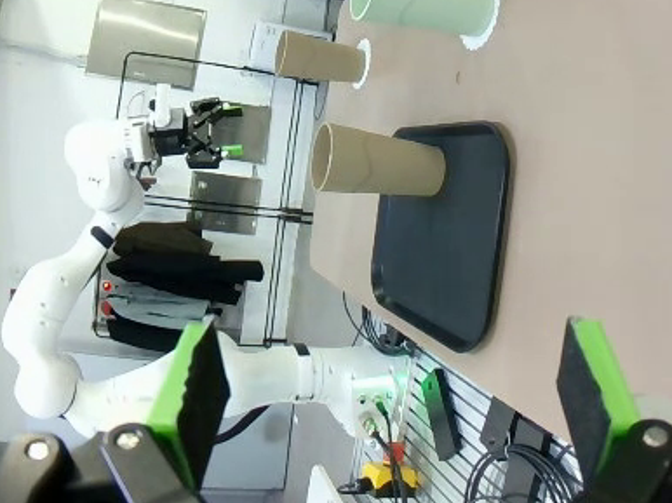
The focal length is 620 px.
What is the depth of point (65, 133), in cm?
421.2
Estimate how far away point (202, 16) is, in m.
4.510
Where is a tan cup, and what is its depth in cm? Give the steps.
Position in the image: (352, 159)
Edges: (312, 157), (444, 163)
Apparent size = sqrt((444 - 312)^2 + (163 - 157)^2) = 132 px
Actual size: about 17.0 cm
Depth = focal length * actual size / apparent size = 620 * 17.0 / 132 = 79.8 cm
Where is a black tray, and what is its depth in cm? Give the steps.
Position in the image: (437, 244)
Edges: (428, 335), (451, 124)
Apparent size = sqrt((451 - 428)^2 + (335 - 124)^2) = 212 px
Actual size: about 26.9 cm
Depth = focal length * actual size / apparent size = 620 * 26.9 / 212 = 78.7 cm
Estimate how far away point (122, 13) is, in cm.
432.6
